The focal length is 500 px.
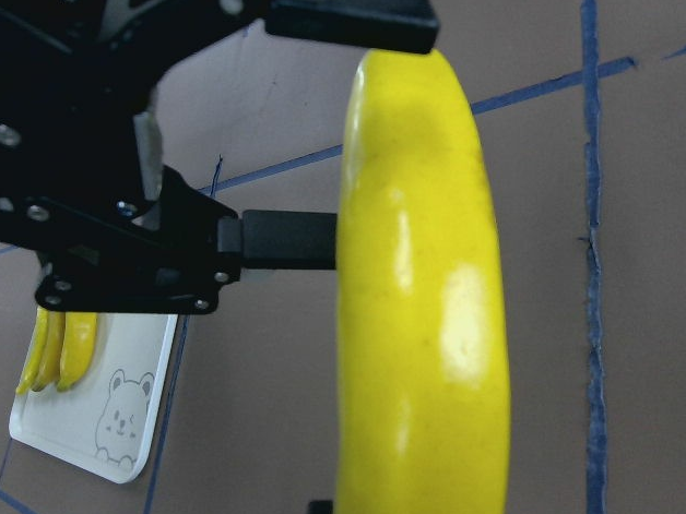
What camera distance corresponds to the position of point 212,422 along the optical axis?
1.494 ft

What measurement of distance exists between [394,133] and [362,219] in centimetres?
2.4

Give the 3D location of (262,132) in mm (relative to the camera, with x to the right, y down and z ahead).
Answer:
(-86, -133, 540)

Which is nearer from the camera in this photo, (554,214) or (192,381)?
(554,214)

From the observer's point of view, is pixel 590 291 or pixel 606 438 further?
pixel 590 291

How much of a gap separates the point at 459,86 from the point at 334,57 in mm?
390

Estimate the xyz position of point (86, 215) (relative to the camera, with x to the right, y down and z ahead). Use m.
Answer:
(-0.066, -0.011, 0.130)

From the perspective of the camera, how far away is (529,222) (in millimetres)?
313

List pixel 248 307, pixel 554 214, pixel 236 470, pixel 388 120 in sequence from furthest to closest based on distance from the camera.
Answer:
pixel 248 307 → pixel 236 470 → pixel 554 214 → pixel 388 120

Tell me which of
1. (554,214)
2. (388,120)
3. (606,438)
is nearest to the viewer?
(388,120)

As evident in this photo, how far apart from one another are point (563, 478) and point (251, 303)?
11.66 inches

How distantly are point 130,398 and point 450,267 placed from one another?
0.536 m

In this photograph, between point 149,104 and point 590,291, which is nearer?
point 149,104

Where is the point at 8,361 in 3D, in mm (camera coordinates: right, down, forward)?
(-555, 174, 838)

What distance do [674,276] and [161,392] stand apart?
0.461 m

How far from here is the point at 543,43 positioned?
344 millimetres

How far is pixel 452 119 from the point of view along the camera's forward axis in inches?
4.97

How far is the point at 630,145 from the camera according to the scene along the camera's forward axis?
0.287m

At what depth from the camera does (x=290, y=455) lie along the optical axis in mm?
386

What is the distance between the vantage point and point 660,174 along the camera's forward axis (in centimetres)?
27.2

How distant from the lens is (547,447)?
0.269 metres

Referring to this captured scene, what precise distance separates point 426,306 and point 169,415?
1.518 ft

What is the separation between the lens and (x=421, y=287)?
105mm
